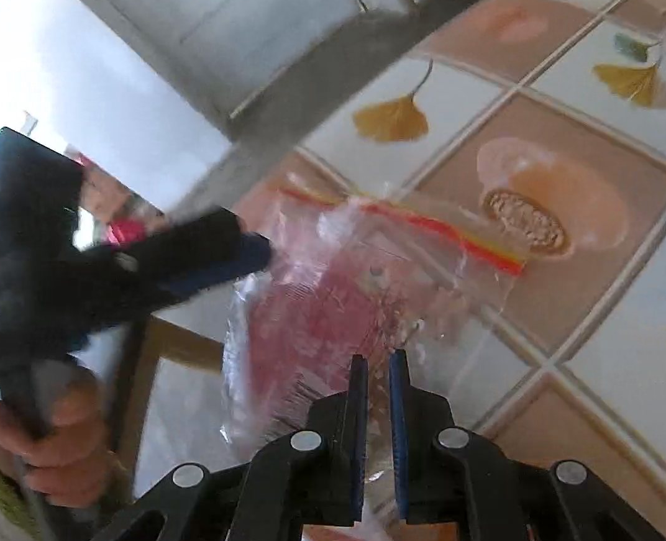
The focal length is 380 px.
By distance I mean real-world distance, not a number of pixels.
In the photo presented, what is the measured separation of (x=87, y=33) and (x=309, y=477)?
1.45 metres

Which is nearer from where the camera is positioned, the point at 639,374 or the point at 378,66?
the point at 639,374

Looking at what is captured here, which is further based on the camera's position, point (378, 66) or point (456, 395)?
point (378, 66)

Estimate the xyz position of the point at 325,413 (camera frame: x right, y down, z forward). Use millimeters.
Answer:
(-3, 37, 95)

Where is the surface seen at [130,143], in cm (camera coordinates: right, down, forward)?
(-78.4, -48.0, 126.3)

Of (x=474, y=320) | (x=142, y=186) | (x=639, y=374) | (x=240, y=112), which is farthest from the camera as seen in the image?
(x=240, y=112)

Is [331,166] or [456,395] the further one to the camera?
[331,166]

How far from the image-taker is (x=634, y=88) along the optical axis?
13.8cm

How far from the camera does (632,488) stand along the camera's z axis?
0.08 meters

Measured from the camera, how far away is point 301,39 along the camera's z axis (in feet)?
4.93

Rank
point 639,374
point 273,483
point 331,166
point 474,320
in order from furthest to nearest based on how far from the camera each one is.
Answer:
point 331,166 > point 474,320 > point 639,374 > point 273,483

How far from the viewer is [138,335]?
0.37 meters

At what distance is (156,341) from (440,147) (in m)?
0.36

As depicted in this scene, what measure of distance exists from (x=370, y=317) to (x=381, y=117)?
12.9 centimetres

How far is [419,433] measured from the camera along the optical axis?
8.3 centimetres

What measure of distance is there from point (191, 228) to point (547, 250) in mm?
136

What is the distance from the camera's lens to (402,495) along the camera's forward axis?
0.225ft

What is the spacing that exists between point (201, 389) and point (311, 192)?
36.14 inches

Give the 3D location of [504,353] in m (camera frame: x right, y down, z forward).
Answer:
(0.061, 0.030, 0.126)

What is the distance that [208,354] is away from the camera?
44.9cm

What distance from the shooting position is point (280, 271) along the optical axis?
0.17 m

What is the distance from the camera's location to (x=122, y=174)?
1331mm

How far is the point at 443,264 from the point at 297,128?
49.17 inches
